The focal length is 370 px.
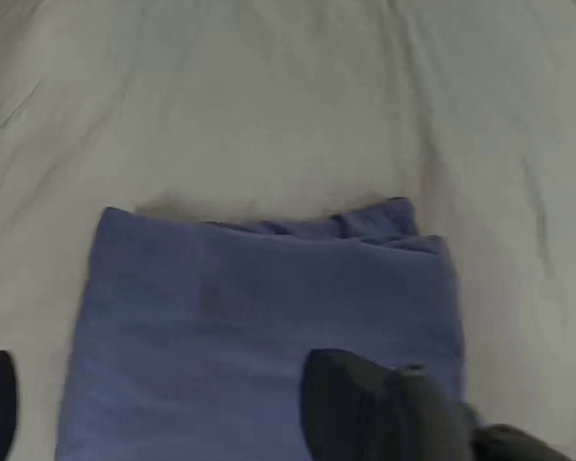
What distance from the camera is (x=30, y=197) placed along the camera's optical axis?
0.661ft

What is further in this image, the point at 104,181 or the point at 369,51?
the point at 369,51

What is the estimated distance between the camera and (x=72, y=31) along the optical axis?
10.03 inches

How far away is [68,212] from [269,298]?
0.139 metres

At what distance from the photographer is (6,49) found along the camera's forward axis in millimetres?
235

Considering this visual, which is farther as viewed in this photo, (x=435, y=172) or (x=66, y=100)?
(x=435, y=172)

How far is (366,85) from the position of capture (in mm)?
292

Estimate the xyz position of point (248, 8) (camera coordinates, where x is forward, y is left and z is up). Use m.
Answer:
(0.299, 0.024, 0.203)

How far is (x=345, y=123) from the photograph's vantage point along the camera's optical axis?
27.3 cm

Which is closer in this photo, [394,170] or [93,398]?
[93,398]

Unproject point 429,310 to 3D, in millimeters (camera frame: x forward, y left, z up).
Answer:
(231, -94, -51)

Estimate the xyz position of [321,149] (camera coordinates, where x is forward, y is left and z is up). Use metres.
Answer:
(0.261, -0.026, 0.056)

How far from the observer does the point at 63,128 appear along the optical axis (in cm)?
22.3

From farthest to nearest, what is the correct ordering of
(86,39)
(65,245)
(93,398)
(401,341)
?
(86,39)
(401,341)
(65,245)
(93,398)

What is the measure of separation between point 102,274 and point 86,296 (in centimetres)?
1.7

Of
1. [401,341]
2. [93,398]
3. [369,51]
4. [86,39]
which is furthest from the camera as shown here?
[369,51]

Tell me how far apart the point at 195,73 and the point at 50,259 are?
0.177m

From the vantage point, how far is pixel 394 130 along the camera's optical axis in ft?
0.925

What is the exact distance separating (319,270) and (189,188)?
0.097 metres

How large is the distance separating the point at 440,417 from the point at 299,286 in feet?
0.487

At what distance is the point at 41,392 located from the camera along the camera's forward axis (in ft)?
0.551

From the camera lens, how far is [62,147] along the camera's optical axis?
0.218 meters

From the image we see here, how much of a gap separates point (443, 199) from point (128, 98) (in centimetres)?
24.9
